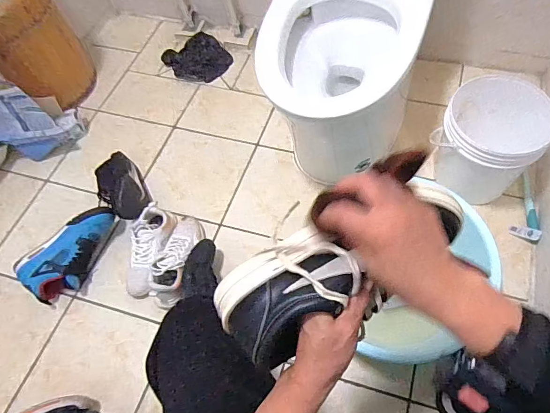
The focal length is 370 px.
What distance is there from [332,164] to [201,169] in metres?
0.425

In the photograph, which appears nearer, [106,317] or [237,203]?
[106,317]

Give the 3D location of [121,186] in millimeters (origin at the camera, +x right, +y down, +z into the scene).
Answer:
(-406, -55, 1071)

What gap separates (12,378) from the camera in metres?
0.993

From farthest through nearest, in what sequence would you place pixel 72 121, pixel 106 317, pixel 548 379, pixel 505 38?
1. pixel 72 121
2. pixel 505 38
3. pixel 106 317
4. pixel 548 379

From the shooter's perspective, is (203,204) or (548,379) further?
(203,204)

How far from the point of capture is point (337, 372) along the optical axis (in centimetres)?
32.5

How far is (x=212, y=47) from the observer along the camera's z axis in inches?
57.09

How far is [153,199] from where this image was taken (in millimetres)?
1166

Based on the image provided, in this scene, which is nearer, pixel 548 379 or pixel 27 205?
pixel 548 379

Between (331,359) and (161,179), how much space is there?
0.997 meters

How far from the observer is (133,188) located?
109.5cm

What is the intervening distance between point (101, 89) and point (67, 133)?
22.9 centimetres

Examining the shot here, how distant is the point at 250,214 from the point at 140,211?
302 mm

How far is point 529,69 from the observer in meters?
1.178

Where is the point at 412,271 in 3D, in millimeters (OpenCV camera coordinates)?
(112, 53, 289)

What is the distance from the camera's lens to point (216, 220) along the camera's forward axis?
1125 millimetres

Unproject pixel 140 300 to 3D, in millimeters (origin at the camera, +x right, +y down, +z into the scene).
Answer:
(-345, 247, 1031)

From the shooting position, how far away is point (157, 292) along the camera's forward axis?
976mm

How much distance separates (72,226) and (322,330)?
0.922 metres

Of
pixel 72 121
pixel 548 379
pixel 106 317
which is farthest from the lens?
pixel 72 121

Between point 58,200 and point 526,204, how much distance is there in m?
1.357

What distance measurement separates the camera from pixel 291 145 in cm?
120.3
